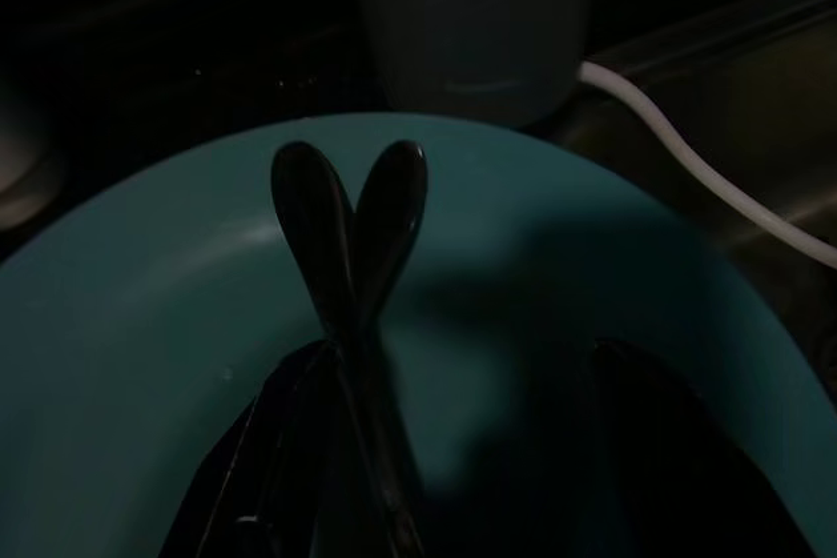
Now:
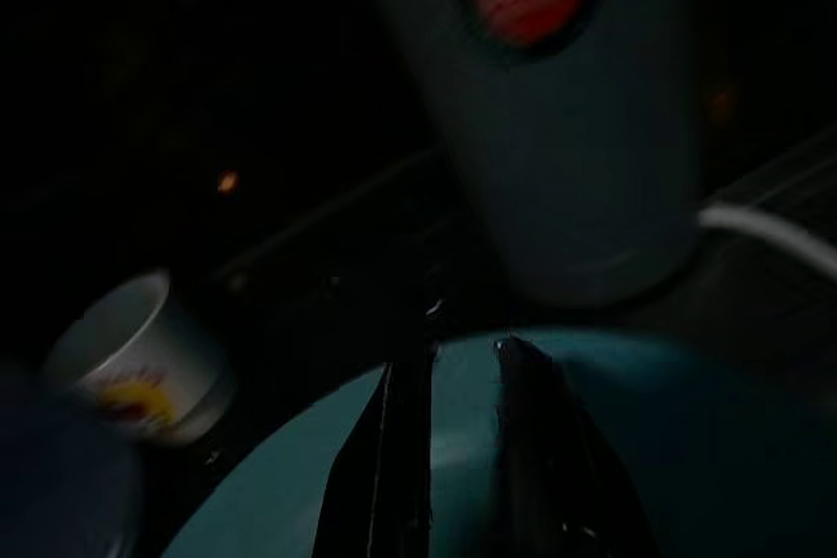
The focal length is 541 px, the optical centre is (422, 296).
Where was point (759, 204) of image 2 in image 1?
[628, 74]
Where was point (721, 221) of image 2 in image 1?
[596, 80]
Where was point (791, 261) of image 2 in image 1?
[642, 134]
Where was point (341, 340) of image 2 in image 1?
[195, 141]
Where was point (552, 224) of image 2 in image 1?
[438, 39]
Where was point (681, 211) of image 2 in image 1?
[562, 56]
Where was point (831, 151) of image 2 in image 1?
[698, 36]
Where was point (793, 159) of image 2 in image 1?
[667, 36]
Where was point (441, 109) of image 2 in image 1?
out of view
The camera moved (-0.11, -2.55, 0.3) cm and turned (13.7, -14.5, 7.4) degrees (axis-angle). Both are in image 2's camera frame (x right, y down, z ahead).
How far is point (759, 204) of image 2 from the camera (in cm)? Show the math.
Match in image 1: (628, 74)
Lens distortion: small
With the camera's turn undone = (628, 74) rotated by (-13.7, 14.5, -7.4) degrees = (756, 161)
Disparity in y = 161 - 204 = -43 px
Pixels from centre = 161 - 296 = -135 px
Depth = (focal length * move down - pixels from centre * move ahead) / disparity = (541 * (-2.55) - (-135) * 0.3) / (-43) = (-1379.55 - (-40.5)) / (-43) = -1339.05 / (-43) = 31.1 cm
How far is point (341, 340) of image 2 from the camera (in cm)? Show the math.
Match in image 1: (195, 141)
Lens distortion: small
With the camera's turn undone = (195, 141) rotated by (-13.7, 14.5, -7.4) degrees = (340, 299)
Disparity in y = 299 - 340 = -41 px
Pixels from centre = 299 - 296 = 3 px
Depth = (focal length * move down - pixels from centre * move ahead) / disparity = (541 * (-2.55) - 3 * 0.3) / (-41) = (-1379.55 - 0.9) / (-41) = -1380.45 / (-41) = 33.7 cm
